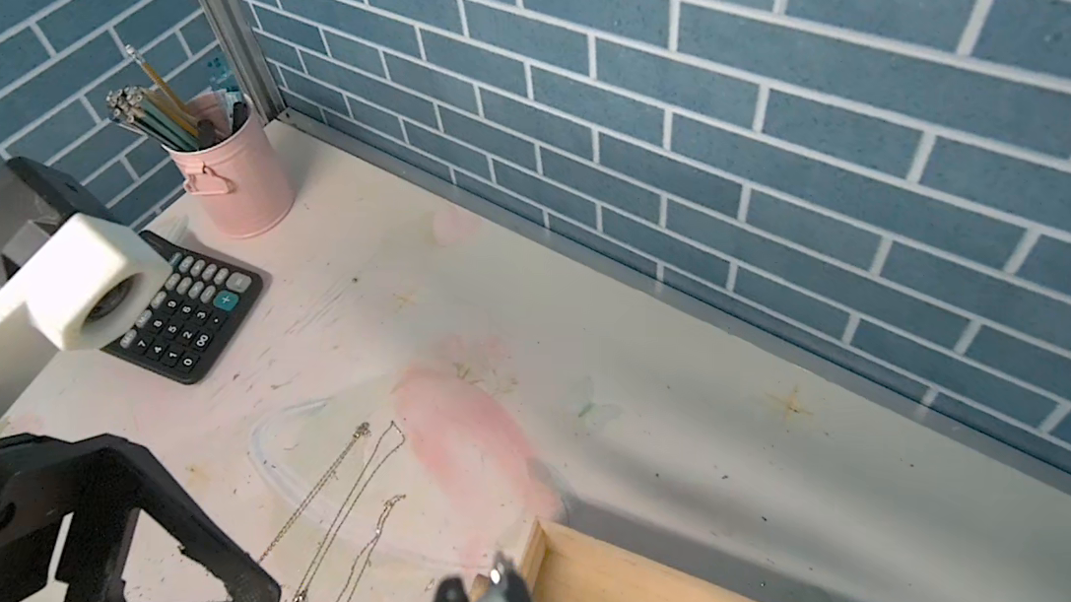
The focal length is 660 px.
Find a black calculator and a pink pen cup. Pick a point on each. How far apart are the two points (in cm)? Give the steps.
Black calculator: pixel (190, 319), depth: about 62.6 cm
Pink pen cup: pixel (235, 175), depth: about 65.4 cm
Gap in the image plane: about 13.3 cm
Depth gap = 65.4 - 62.6 = 2.8 cm
Distance = sqrt(gap in the image plane^2 + depth gap^2) = sqrt(13.3^2 + 2.8^2) = 13.6 cm
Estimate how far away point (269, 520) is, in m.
0.510
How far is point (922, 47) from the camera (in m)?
0.345
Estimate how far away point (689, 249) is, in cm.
56.2
